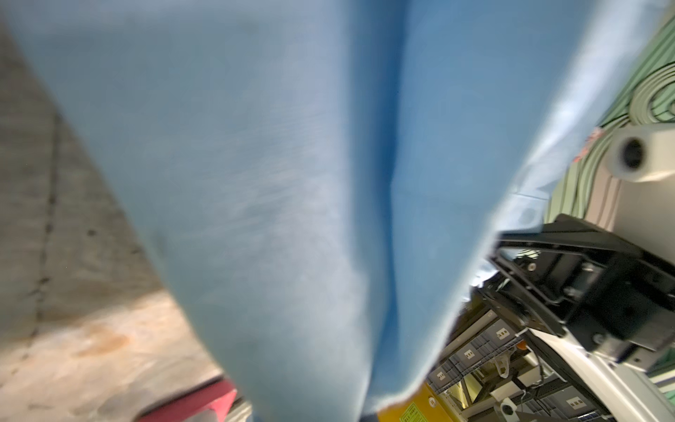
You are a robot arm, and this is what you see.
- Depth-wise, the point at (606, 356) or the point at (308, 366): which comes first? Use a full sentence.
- In this photo, of the point at (606, 356) and the point at (308, 366), the one closer to the camera is the point at (308, 366).
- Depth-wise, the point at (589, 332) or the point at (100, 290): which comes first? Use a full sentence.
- In this photo, of the point at (589, 332) and the point at (100, 290), the one closer to the camera is the point at (100, 290).
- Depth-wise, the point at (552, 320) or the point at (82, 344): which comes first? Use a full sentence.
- In this photo, of the point at (552, 320) and the point at (82, 344), the one closer to the camera is the point at (82, 344).
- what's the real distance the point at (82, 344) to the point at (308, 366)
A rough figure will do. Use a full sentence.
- The distance from the point at (82, 344) to the point at (308, 366) is 66 mm.
